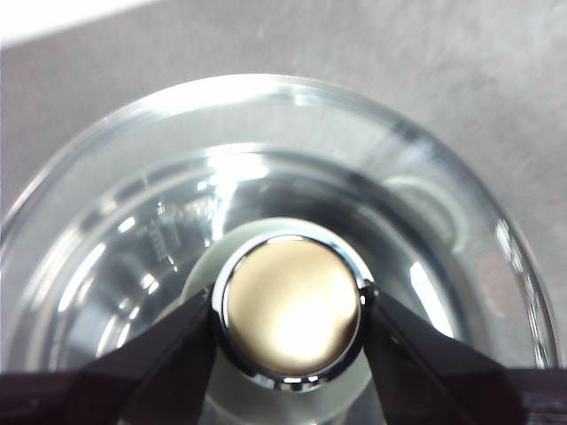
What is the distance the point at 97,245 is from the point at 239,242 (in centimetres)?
12.4

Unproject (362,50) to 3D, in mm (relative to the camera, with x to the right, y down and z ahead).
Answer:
(100, -224, 556)

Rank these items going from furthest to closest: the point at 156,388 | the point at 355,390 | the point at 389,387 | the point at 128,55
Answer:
1. the point at 128,55
2. the point at 355,390
3. the point at 389,387
4. the point at 156,388

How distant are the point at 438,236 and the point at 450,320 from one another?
5.2 centimetres

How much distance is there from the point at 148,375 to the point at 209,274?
0.209ft

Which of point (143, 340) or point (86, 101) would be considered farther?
point (86, 101)

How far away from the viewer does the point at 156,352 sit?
0.09m

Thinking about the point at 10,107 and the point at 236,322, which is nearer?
the point at 236,322

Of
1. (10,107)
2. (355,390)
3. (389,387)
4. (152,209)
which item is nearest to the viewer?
(389,387)

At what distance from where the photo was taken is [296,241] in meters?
0.12

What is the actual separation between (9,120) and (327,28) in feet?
1.36

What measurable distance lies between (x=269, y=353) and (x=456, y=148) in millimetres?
440

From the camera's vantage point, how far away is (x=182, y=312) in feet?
0.35

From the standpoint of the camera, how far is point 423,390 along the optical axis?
0.265 feet

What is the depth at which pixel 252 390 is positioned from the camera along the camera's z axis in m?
0.13

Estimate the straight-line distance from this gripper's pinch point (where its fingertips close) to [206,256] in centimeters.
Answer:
3.5

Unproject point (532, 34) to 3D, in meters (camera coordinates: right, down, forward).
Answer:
(0.375, -0.276, 0.622)

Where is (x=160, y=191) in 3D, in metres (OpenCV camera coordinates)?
(-0.077, -0.013, 0.240)

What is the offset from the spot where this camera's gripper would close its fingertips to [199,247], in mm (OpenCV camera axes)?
(-54, -6, 109)

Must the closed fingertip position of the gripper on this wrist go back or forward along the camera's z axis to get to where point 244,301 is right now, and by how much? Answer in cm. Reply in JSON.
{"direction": "back", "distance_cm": 2.0}

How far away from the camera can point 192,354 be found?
0.320 feet

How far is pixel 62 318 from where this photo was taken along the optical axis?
0.679 feet

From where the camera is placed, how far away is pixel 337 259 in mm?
120

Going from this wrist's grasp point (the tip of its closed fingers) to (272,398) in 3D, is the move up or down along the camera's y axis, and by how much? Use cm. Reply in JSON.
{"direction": "down", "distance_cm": 3.2}

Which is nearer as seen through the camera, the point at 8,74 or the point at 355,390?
the point at 355,390

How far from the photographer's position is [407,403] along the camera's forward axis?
0.09m

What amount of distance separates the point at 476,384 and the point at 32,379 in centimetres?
6.7
